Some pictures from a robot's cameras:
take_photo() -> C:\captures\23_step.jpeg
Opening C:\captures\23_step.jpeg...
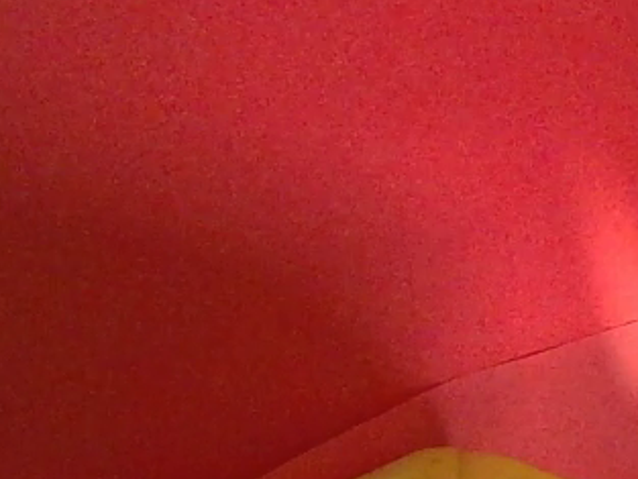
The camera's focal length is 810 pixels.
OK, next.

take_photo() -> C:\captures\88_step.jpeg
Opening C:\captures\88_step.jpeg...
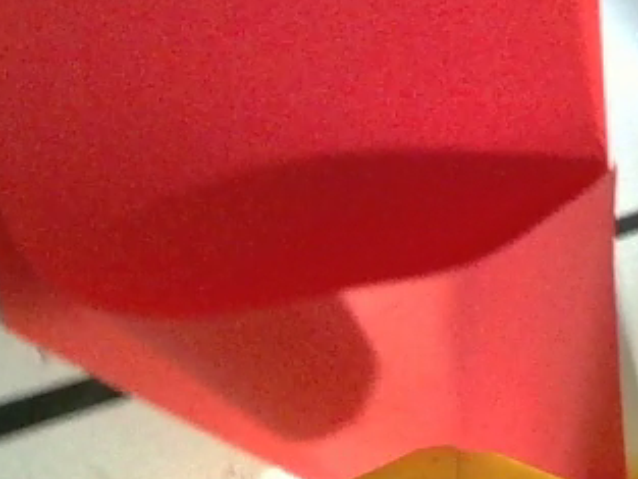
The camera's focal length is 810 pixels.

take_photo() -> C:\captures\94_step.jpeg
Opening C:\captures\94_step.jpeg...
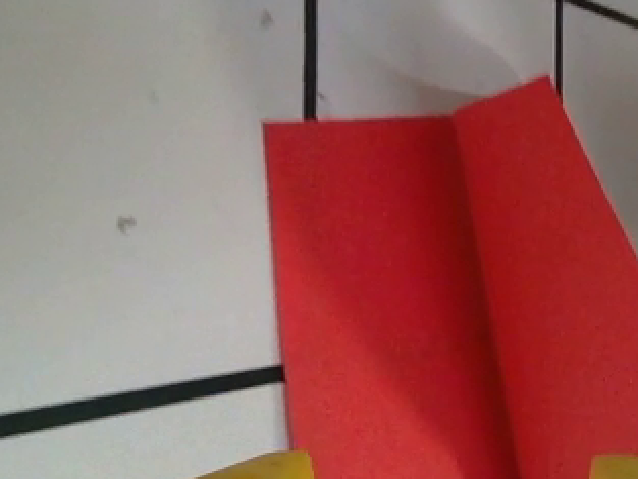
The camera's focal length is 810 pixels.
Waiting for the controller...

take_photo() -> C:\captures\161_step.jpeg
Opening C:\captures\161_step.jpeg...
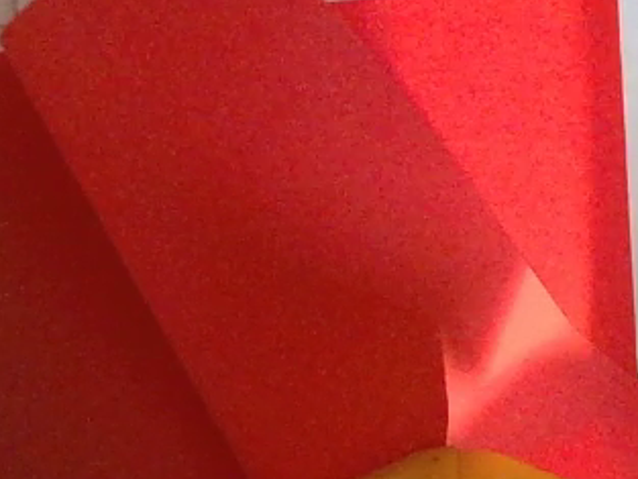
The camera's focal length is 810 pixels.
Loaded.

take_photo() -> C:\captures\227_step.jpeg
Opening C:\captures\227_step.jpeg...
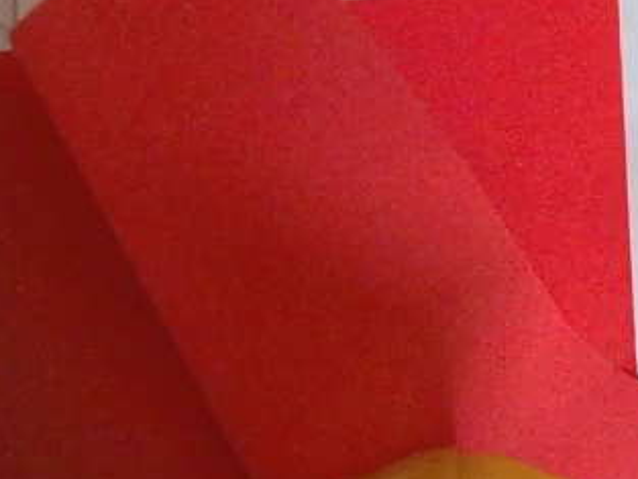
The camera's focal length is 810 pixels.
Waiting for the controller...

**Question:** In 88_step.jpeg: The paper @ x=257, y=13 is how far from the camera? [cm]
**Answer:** 9.5 centimeters.

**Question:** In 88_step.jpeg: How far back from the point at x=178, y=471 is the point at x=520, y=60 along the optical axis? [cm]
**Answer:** 2.4 centimeters.

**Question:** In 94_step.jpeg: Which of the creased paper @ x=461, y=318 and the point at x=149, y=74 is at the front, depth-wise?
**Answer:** The point at x=149, y=74.

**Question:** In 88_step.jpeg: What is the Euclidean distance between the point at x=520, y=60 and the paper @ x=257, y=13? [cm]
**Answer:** 4.6 centimeters.

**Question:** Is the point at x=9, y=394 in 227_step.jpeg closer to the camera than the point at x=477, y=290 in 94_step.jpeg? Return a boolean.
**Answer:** True

